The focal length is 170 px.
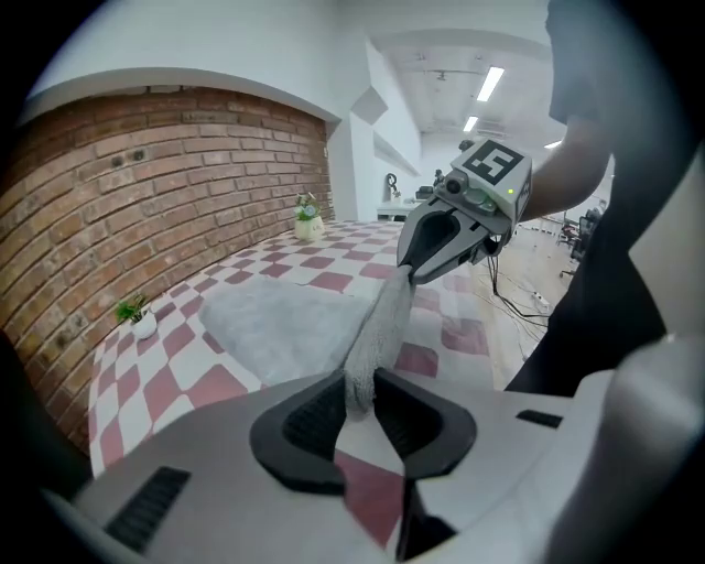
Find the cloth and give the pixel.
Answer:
(288, 326)

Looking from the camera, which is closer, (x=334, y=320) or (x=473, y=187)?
(x=473, y=187)

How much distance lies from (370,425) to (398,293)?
12.4 cm

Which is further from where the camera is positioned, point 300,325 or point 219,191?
point 219,191

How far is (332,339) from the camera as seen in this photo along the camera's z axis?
0.213 metres

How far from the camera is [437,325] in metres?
0.219

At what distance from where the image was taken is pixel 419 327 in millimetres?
219

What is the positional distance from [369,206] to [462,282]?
1.202 meters

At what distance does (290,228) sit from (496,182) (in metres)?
0.921

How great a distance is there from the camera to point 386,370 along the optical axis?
9.8 centimetres

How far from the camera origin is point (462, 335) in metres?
0.197

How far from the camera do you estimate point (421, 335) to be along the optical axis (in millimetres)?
207

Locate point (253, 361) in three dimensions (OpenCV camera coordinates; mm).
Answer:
(-132, 99, 183)

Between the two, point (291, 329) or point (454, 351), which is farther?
point (291, 329)

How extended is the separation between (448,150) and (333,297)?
5973mm

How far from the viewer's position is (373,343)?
112 mm

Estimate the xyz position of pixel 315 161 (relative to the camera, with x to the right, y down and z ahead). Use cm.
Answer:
(-26.2, -80.4, 90.8)

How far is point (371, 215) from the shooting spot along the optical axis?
1.379 m
